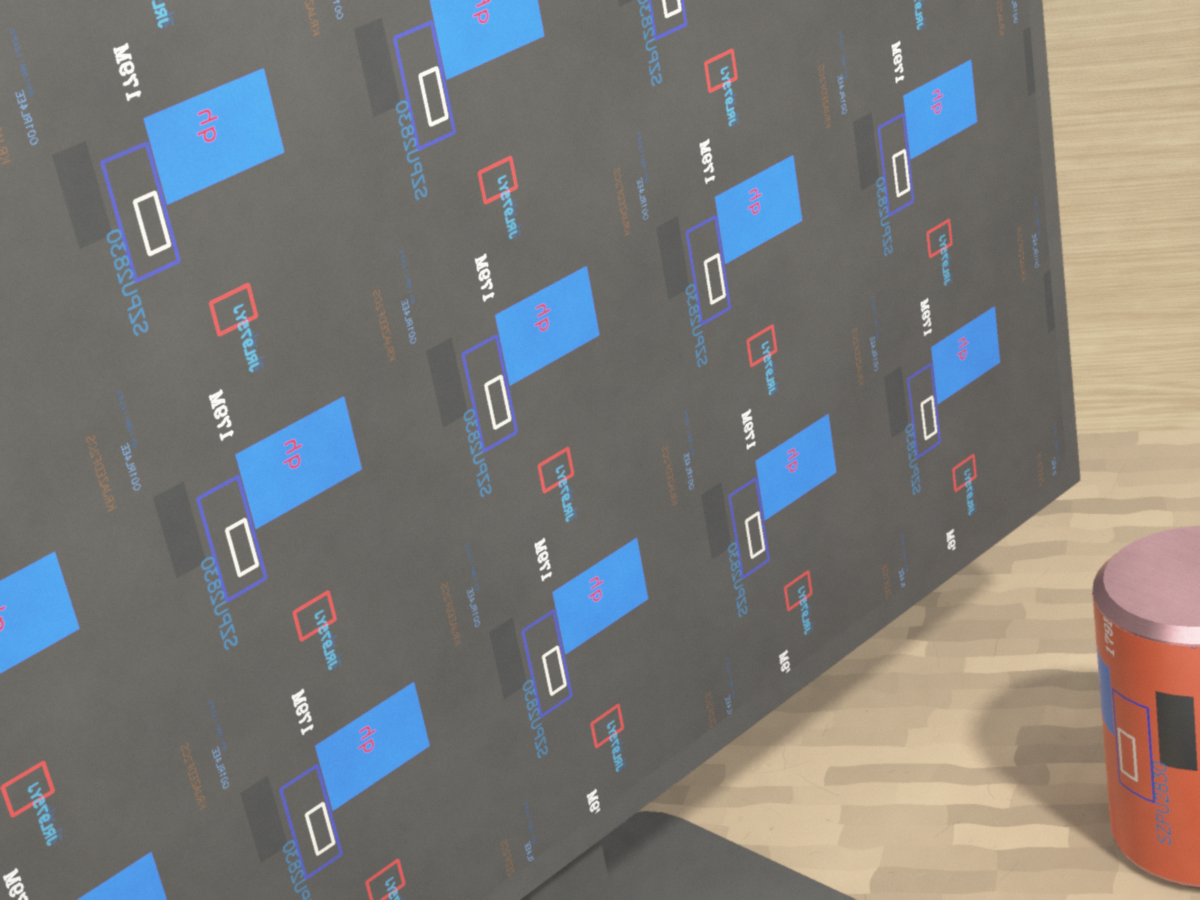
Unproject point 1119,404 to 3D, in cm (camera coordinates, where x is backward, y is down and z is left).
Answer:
(-248.1, -5.0, -57.5)

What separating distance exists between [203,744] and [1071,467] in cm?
40.8

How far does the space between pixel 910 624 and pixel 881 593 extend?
16.6cm

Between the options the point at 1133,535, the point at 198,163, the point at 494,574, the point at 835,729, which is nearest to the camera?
the point at 198,163

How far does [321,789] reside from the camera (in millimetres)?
644

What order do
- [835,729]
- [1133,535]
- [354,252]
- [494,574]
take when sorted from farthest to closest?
[1133,535]
[835,729]
[494,574]
[354,252]

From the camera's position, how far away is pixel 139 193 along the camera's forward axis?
557mm

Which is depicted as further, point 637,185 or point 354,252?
point 637,185

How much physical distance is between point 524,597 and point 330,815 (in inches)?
3.52

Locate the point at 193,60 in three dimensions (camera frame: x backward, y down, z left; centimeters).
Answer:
(-55.9, -9.7, 10.1)

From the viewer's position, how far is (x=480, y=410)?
2.146 ft

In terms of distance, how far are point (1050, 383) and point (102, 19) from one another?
17.34 inches

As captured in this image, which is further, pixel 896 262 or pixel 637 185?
pixel 896 262

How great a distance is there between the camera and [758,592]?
76.3cm

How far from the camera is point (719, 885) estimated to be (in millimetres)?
821

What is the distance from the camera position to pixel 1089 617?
0.955 m

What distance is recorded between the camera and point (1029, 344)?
0.843m

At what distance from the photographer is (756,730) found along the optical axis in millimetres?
922

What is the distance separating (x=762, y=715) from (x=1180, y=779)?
0.473 feet

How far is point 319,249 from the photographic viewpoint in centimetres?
60.0

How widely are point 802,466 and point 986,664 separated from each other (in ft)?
0.698

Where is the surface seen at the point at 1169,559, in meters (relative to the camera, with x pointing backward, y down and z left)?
(-0.779, 0.038, -0.198)

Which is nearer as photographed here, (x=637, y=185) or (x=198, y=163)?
(x=198, y=163)
